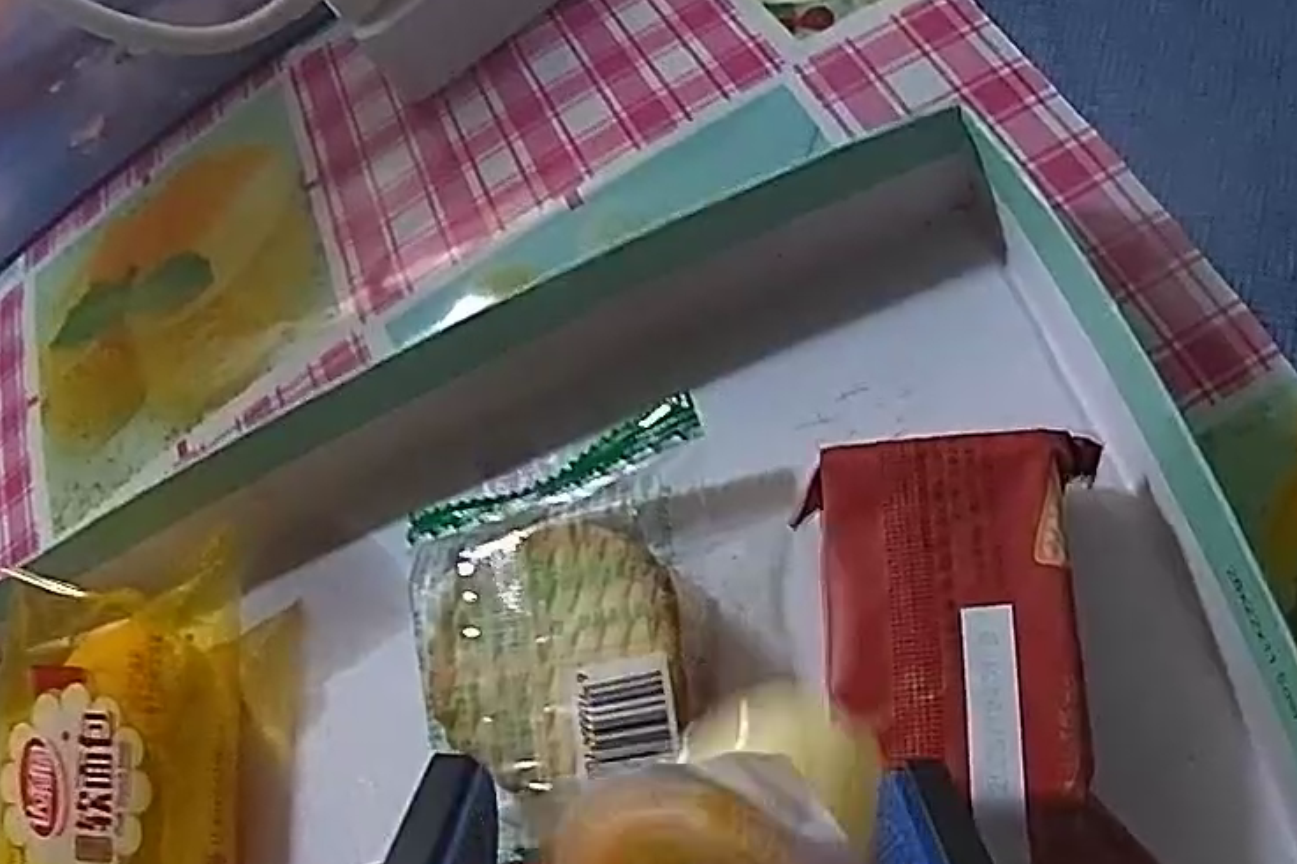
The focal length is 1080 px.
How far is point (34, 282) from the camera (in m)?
0.33
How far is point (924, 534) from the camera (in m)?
0.17
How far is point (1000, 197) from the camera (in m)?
0.20
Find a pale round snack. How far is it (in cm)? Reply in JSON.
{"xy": [558, 595], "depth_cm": 19.0}
